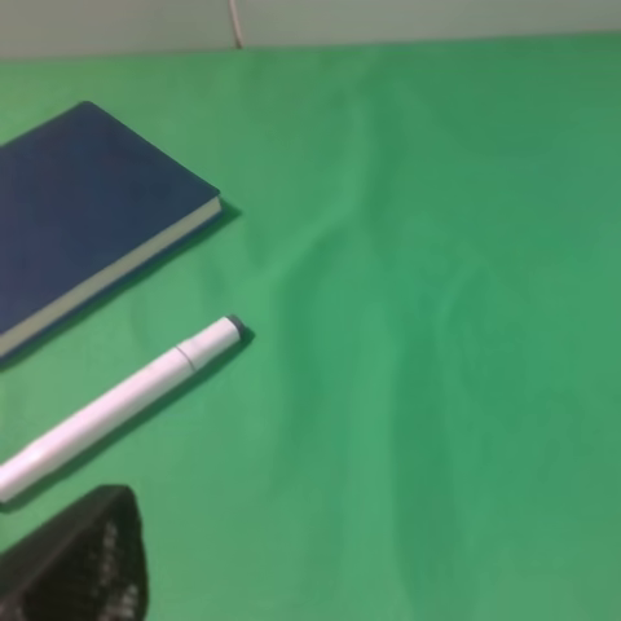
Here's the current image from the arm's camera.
fingertips—the white pen distance, in cm? Answer in JSON.
Answer: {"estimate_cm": 32.7}
